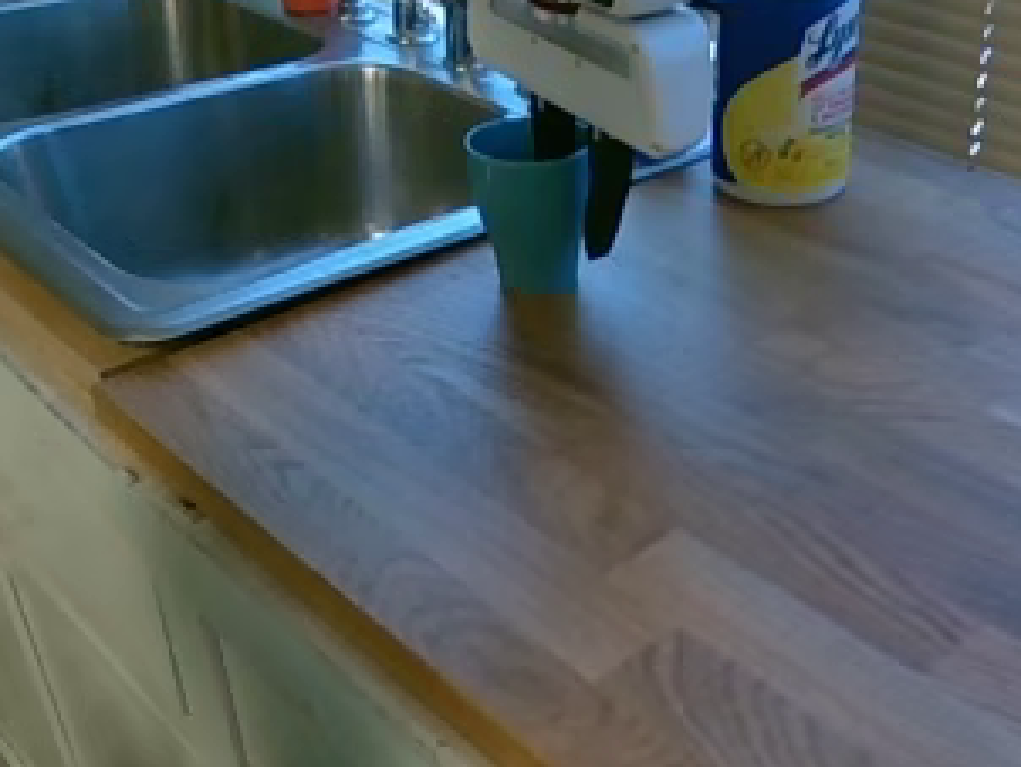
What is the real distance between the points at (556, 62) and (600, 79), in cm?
4.4
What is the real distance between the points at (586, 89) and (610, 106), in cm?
2.3
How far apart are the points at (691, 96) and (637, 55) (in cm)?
3.6
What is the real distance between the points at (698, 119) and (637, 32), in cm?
6.0
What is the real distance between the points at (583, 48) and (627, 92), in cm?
4.6
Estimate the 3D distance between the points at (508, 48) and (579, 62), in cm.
7.6
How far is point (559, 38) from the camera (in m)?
0.772
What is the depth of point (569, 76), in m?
0.772
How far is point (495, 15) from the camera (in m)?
0.814
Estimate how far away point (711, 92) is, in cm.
72.7
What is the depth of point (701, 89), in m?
0.721
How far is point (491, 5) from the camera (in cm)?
81.3
